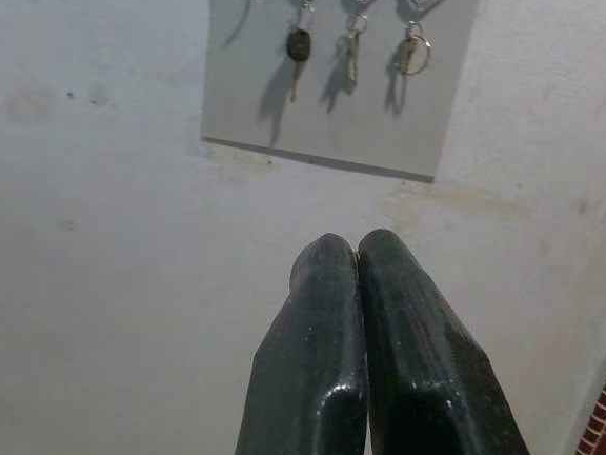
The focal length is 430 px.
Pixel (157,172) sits 58.0 cm from the camera.
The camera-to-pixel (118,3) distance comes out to 51.6 cm.
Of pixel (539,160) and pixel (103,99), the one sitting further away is pixel (103,99).
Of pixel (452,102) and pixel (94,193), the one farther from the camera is pixel (94,193).
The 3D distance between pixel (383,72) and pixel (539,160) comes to 20.8 cm.
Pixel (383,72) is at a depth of 47.4 cm.
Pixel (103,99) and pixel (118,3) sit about 11.7 cm from each other.
